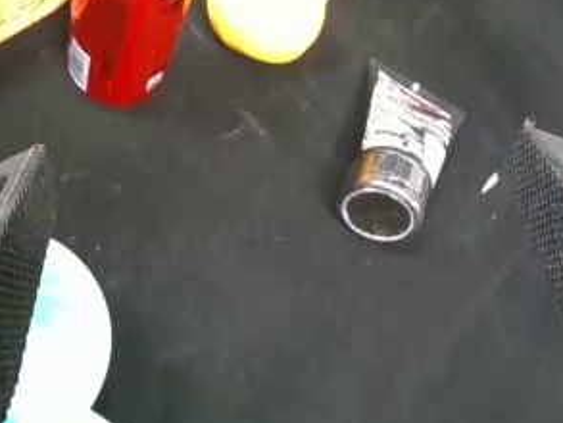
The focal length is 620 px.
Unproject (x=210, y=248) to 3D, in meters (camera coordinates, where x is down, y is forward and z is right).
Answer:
(0.020, 0.337, -0.039)

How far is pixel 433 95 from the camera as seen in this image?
1.436 feet

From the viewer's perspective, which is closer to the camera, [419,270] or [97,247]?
[97,247]

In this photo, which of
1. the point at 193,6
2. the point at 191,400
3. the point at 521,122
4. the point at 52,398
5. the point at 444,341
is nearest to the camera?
the point at 52,398

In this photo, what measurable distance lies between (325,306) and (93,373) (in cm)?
16.9

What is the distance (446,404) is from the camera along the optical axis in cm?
35.3

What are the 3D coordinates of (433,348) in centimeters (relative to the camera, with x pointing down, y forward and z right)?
(7.7, 36.4, 8.5)

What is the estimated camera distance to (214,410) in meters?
0.30

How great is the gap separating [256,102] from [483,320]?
0.19 meters

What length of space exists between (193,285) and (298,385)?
7.5 cm

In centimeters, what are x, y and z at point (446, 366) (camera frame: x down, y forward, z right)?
(8.6, 36.2, 9.2)

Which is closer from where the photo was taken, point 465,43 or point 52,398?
point 52,398

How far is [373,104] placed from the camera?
1.282 feet

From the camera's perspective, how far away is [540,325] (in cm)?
39.7

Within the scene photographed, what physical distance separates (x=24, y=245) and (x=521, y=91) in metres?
0.44

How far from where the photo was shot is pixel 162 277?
1.052ft

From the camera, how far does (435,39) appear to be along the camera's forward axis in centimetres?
46.3

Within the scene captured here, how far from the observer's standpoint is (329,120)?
400mm

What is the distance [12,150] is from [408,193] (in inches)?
8.39

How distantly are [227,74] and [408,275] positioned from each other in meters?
0.17

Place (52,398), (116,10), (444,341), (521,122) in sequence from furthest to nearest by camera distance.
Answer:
(521,122) → (444,341) → (116,10) → (52,398)

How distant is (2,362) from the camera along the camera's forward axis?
90 mm

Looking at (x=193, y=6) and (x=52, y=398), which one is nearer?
(x=52, y=398)
